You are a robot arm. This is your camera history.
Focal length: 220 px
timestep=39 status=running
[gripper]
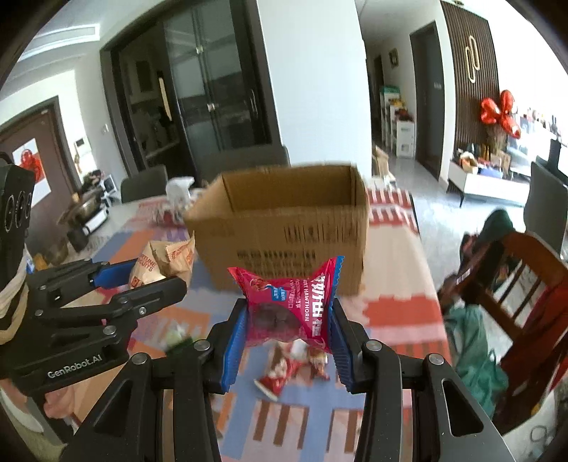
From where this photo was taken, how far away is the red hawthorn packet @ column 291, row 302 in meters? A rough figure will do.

0.10 m

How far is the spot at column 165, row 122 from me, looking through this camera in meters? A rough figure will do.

2.62 m

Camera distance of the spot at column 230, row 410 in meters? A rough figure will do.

0.20 m

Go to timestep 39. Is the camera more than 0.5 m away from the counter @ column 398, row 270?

No

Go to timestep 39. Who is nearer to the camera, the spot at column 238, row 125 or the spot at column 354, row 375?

The spot at column 354, row 375

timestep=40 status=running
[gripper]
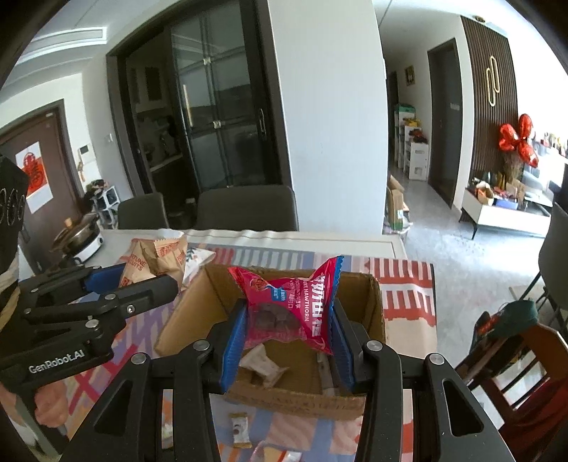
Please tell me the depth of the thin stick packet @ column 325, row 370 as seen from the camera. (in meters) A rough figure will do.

0.28 m

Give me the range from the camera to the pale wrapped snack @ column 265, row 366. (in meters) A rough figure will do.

0.29 m

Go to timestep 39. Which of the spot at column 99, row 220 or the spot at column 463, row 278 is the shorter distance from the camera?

The spot at column 463, row 278

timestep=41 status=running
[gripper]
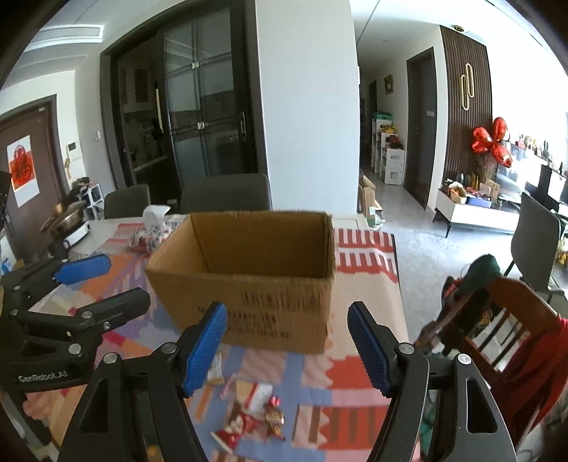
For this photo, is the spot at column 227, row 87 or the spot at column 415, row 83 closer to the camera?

The spot at column 227, row 87

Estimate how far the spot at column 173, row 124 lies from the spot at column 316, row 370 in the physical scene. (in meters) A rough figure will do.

1.83 m

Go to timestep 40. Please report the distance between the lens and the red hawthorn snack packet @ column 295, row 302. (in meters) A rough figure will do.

0.10 m

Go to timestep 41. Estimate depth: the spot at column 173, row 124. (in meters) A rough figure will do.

1.36 m

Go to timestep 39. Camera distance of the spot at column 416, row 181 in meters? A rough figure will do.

2.26 m

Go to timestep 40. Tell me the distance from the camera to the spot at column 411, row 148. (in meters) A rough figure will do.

2.69 m

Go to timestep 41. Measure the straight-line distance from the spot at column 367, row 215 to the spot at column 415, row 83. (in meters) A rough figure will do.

2.53 m

